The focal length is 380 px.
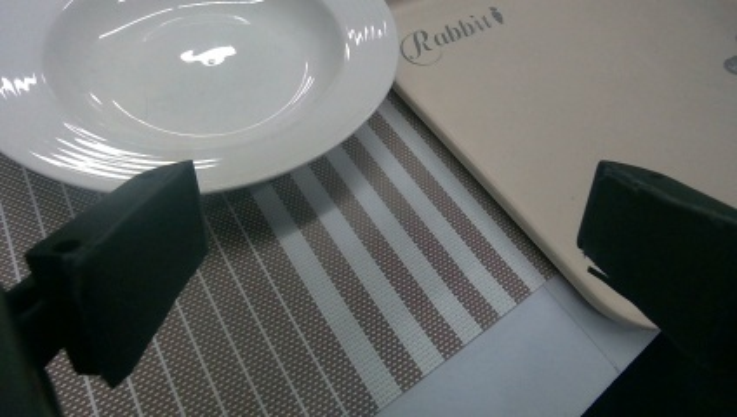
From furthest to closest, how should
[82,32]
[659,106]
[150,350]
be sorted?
[659,106], [82,32], [150,350]

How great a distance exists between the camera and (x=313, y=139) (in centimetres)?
17.1

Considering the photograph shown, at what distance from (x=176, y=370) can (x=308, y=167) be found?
0.364 ft

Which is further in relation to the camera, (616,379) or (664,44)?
(664,44)

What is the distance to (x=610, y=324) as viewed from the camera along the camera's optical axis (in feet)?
0.587

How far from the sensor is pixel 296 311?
163 millimetres

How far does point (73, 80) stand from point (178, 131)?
0.062m

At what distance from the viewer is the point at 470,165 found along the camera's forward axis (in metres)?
0.209

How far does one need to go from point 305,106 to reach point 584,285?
17.0cm

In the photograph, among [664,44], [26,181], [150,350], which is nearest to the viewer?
[150,350]

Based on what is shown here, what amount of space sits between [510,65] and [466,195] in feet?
0.388

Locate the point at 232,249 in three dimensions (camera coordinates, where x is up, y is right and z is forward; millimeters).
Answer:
(-19, -62, 173)

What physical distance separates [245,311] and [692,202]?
15.1 cm

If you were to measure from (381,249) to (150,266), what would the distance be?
4.92 inches

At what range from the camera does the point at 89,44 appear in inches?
8.48

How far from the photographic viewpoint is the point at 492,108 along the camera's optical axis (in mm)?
239

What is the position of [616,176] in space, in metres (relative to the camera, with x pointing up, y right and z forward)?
(0.006, 0.051, 0.076)

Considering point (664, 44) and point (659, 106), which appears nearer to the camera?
point (659, 106)

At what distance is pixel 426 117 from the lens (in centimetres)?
22.2

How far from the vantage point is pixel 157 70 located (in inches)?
8.57

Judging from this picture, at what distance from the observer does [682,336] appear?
0.217 ft

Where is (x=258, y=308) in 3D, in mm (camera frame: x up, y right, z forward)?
(-43, -47, 161)

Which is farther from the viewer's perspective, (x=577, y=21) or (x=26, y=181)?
(x=577, y=21)
